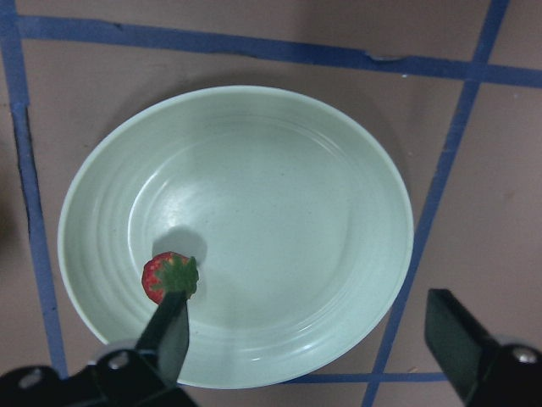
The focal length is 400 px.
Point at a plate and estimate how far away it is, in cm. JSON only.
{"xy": [257, 181], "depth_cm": 22.3}
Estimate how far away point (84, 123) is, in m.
0.206
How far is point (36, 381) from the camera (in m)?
0.091
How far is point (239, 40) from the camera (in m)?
0.196
